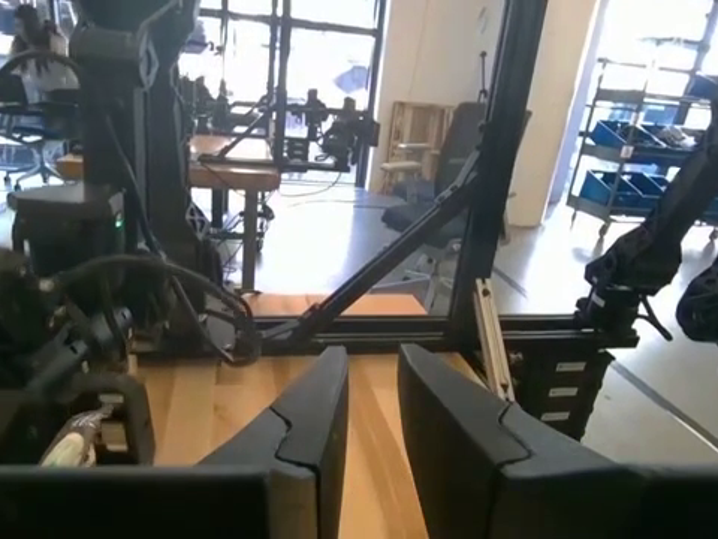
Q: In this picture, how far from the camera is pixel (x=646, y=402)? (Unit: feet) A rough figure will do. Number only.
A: 8
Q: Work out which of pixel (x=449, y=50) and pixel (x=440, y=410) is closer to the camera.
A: pixel (x=440, y=410)
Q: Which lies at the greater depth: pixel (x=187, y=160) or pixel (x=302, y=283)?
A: pixel (x=302, y=283)
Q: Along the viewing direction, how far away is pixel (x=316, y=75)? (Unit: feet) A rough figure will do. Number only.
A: 14
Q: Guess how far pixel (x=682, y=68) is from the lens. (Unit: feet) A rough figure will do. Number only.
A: 15
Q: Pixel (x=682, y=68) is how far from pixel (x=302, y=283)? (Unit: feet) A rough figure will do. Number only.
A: 14
